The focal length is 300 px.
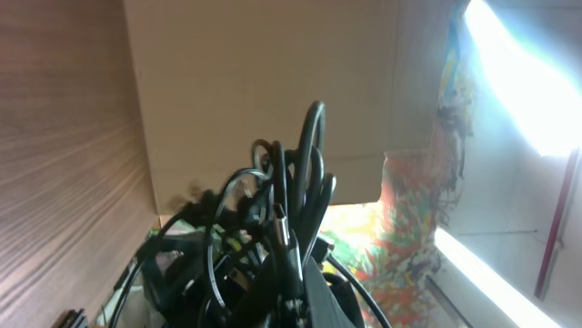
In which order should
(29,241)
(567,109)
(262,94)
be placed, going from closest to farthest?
1. (29,241)
2. (262,94)
3. (567,109)

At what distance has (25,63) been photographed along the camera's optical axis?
14.70 inches

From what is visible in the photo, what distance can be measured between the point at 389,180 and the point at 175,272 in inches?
99.82

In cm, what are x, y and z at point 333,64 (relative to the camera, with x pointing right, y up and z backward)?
(10.7, 25.8, -75.7)

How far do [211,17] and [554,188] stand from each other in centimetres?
255.7

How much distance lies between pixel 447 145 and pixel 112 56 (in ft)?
8.466

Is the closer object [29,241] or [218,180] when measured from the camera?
[29,241]

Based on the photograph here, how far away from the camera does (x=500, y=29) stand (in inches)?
68.52

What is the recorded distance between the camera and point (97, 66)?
53.9 centimetres

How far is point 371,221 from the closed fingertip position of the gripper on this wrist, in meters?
2.733

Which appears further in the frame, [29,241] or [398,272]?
[398,272]

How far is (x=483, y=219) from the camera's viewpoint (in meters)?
2.634

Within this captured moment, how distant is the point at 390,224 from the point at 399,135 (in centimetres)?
206.1

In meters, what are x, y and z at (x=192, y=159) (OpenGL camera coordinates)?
(-0.265, 0.013, -0.787)

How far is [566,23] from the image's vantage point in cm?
201.3

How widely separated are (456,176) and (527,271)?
2.929 feet

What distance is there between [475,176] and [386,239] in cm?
96.3

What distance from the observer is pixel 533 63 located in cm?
157.2

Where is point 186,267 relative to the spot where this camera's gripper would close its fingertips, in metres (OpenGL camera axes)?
(-0.078, -0.044, -0.128)

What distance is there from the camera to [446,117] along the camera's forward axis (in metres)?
2.449

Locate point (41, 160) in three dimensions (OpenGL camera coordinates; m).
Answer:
(-0.338, 0.005, -0.393)

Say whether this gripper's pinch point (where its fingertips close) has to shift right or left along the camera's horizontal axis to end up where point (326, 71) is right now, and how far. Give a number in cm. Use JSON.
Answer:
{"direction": "right", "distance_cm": 9.0}

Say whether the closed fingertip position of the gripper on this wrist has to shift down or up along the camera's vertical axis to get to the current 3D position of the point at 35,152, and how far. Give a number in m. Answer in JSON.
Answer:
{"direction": "up", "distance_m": 0.050}

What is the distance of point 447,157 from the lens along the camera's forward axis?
100.65 inches

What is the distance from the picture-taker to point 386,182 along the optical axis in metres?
2.573

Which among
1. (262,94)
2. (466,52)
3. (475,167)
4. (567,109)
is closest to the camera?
(262,94)

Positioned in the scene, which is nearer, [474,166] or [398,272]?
[474,166]
